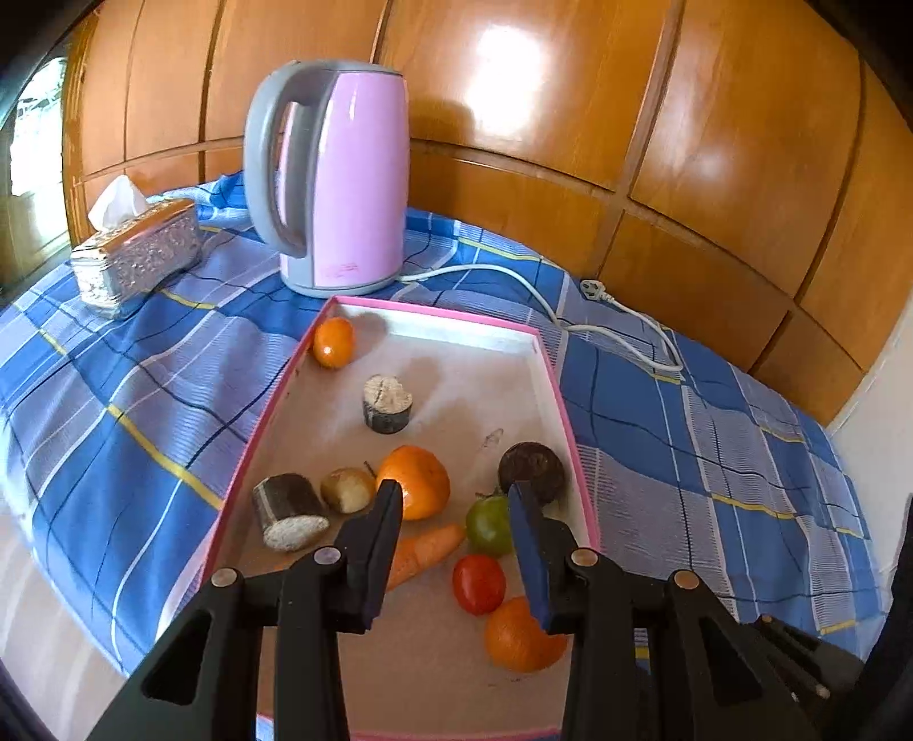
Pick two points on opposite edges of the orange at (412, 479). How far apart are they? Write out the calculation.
Real size ≈ 4.0 cm
Endpoints: (391, 452), (439, 512)
Size in pixels = √((439 - 391)² + (512 - 452)²) = 77 px
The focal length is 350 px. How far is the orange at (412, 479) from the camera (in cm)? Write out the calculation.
Depth = focal length × real size / size in pixels = 350 × 4.0 / 77 = 18.2 cm
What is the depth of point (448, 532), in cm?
16.2
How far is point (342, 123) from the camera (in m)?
0.22
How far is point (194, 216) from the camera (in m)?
0.33
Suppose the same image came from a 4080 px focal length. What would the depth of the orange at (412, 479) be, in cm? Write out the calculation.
Depth = focal length × real size / size in pixels = 4080 × 4.0 / 77 = 211.9 cm
